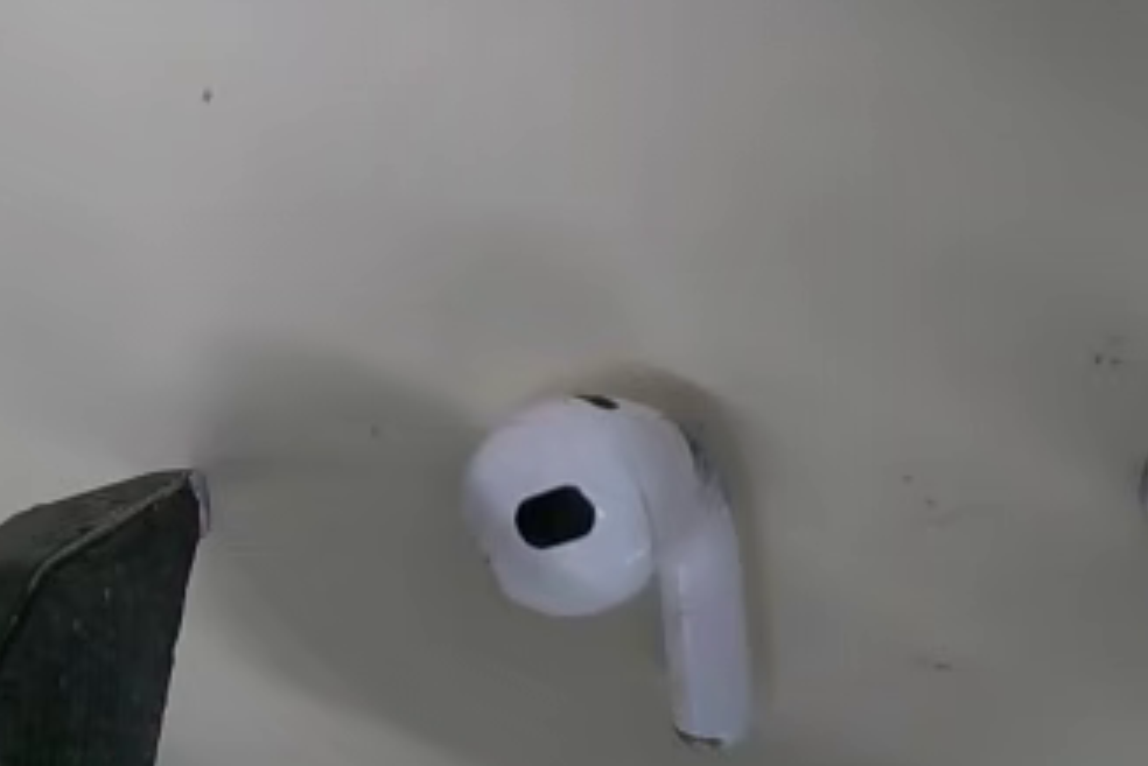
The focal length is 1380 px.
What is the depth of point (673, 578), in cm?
10.3
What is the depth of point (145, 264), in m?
0.100
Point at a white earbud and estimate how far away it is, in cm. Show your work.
Pixel: (589, 494)
Edges: (493, 431), (747, 634)
Span in pixels = sqrt((747 - 493)^2 + (634 - 431)^2) = 325 px
Real span ≈ 2.5 cm
Distance from the camera = focal length * real span / span in pixels = 1380 * 2.5 / 325 = 10.6 cm
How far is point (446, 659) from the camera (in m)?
0.108
